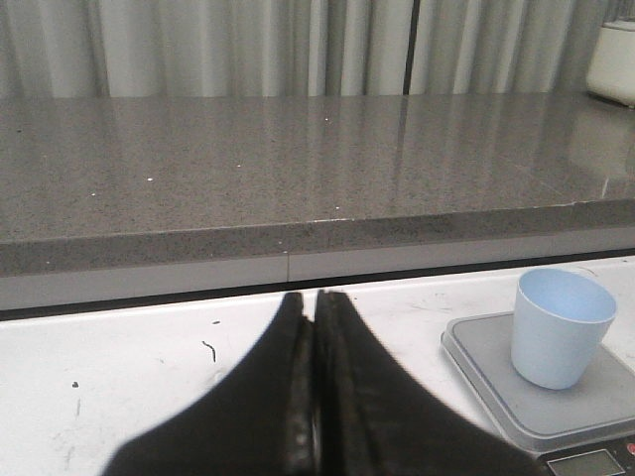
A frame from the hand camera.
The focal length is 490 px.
Query: what is distance of the cup at (561,328) to the camera
Result: 37.8 centimetres
Query: Given 300 centimetres, is the spot at pixel (450,38) nearer the camera than that? True or false?
Result: true
Query: So how far is the cup at (561,328) from the spot at pixel (140,56)?
Result: 100.1 centimetres
Query: What is the depth value of the spot at pixel (262,96)?
Result: 113.3 centimetres
Query: Along the viewing direction, how far away is the spot at pixel (383,178)?
Result: 68.9 centimetres
